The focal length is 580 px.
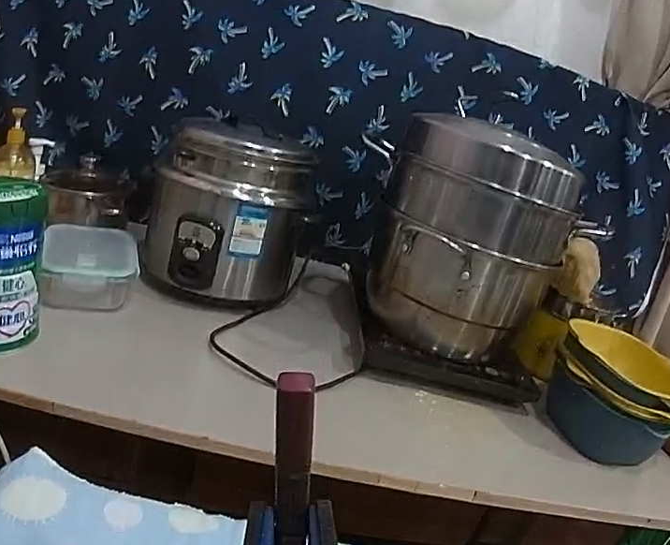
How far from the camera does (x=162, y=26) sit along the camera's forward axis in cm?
97.1

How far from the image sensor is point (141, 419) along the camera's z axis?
55.6cm

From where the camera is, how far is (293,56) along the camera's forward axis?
99.8cm

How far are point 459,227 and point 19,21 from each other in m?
0.918

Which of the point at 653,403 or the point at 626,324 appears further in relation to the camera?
the point at 626,324

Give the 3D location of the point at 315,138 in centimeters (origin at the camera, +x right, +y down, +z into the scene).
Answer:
(-3.3, -25.2, 105.8)

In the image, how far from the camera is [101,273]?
0.715 m

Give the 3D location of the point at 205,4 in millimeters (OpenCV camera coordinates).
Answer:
(-223, -500, 958)

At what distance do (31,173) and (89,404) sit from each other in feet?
1.689

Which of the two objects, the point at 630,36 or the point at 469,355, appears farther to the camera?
the point at 630,36

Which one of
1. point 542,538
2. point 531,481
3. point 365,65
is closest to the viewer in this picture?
point 531,481

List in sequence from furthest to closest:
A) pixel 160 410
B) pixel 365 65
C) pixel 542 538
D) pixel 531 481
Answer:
pixel 365 65
pixel 542 538
pixel 531 481
pixel 160 410

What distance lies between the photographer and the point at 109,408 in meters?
0.554

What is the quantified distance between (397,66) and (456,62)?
0.111m

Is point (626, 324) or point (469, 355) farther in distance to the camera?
point (626, 324)

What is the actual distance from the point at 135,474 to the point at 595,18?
4.128 feet

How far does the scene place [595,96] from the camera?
1044 mm

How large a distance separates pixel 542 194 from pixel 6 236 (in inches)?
25.26

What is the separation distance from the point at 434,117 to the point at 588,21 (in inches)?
25.77

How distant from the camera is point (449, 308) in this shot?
2.538ft

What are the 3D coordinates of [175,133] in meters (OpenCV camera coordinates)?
(-0.233, -0.213, 0.823)

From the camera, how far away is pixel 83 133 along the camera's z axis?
3.451 ft

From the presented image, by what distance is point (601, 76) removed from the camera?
3.774ft
